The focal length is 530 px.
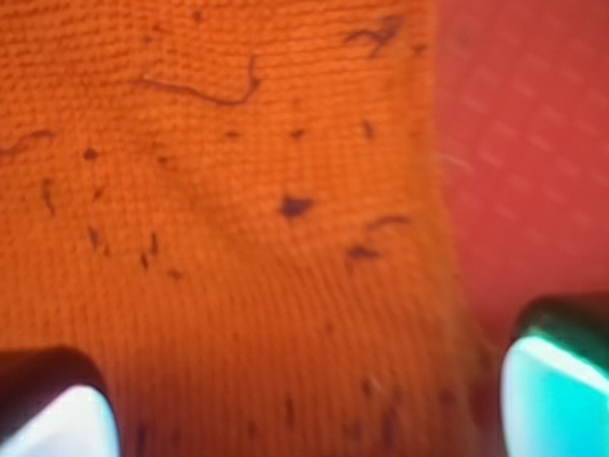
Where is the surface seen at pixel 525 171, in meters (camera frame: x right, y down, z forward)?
(0.046, -0.012, 0.107)

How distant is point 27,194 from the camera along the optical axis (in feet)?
0.304

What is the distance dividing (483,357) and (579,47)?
0.226 feet

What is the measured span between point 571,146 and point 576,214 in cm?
1.5

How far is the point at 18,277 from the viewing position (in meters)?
0.093

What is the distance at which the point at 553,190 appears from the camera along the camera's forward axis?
108mm

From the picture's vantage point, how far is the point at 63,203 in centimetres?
9.4

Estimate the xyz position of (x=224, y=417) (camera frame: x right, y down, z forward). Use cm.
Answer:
(-1.4, 3.4, 9.6)

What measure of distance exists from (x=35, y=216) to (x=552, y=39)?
108mm

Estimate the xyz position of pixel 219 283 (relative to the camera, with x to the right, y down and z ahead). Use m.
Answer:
(-0.015, 0.010, 0.096)

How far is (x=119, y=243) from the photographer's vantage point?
0.095m

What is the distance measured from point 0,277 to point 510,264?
0.098m

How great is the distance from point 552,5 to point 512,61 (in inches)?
0.63

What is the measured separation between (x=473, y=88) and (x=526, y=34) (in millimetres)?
17

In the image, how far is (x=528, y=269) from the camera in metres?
0.108

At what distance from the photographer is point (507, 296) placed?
10.8 centimetres

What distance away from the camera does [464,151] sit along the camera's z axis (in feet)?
0.346

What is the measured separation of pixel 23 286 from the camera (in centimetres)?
9.4
